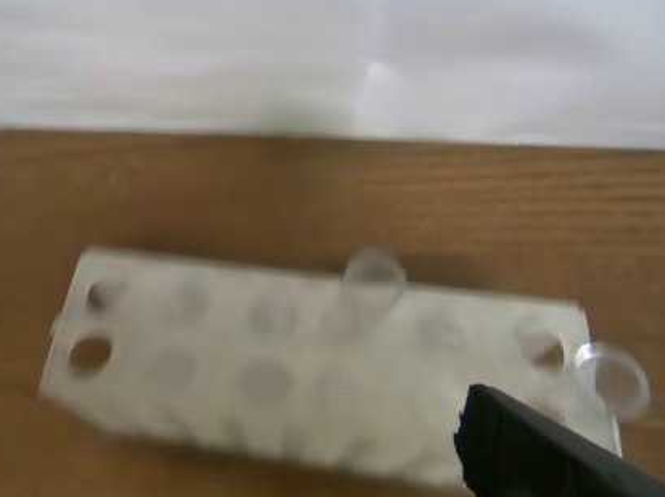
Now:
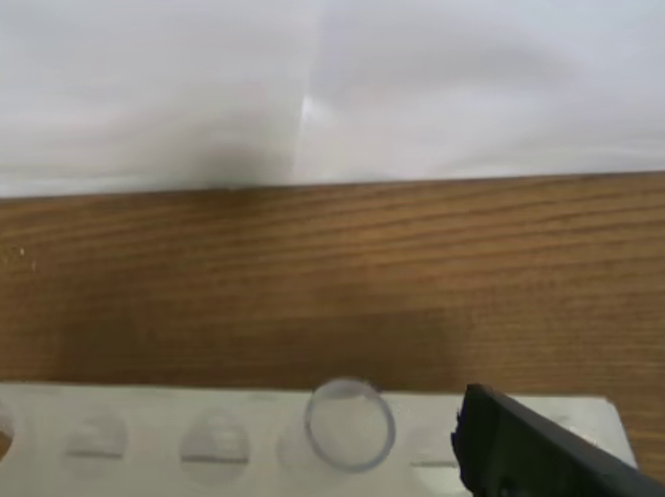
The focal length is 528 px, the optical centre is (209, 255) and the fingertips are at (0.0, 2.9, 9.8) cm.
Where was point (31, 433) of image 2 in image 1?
[138, 296]
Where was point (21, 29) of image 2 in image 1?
out of view
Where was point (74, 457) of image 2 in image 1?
[169, 315]
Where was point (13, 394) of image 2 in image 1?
[127, 266]
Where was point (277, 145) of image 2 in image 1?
[340, 102]
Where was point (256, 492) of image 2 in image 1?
[301, 349]
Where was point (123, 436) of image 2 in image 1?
[204, 305]
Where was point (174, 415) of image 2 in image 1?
[245, 289]
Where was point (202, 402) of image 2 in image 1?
[267, 281]
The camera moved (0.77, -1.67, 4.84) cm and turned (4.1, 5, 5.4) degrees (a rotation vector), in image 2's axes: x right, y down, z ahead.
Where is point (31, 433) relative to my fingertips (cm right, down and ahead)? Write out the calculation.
In image 1: (138, 296)
Lens distortion: small
With the camera's turn undone = (138, 296) rotated by (-4.1, -5, -5.4) degrees = (96, 344)
Parallax in y = 344 − 433 = -89 px
Pixels from centre = 344 − 255 = 89 px
Depth = (focal length × move down − pixels from centre × move ahead) / parallax = (528 × (-1.67) − 89 × 4.84) / (-89) = (-881.76 − 430.76) / (-89) = -1312.52 / (-89) = 14.7 cm
Right of the camera = (x − centre x) × depth / focal length = (31 − 209) × 14.7 / 528 = -5.0 cm
Down from the camera = (y − centre y) × depth / focal length = (433 − 255) × 14.7 / 528 = 5.0 cm
Offset = (right, down, depth) − fingertips = (-5.0, 5.0, 14.7) − (0.0, 2.9, 9.8) = (-5.0, 2.1, 4.9) cm
Is that point where the fingertips would close? no
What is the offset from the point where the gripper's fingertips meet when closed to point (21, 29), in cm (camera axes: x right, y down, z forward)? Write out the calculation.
In image 1: out of view, so can't triangulate
Estimated depth ≈ 21.4 cm
Right of the camera = (x − centre x) × depth / focal length = (21 − 209) × 21.4 / 528 = -7.6 cm
Down from the camera = (y − centre y) × depth / focal length = (29 − 255) × 21.4 / 528 = -9.2 cm
Offset = (right, down, depth) − fingertips = (-7.6, -9.2, 21.4) − (0.0, 2.9, 9.8) = (-7.6, -12.1, 11.6) cm
Is that point where the fingertips would close? no
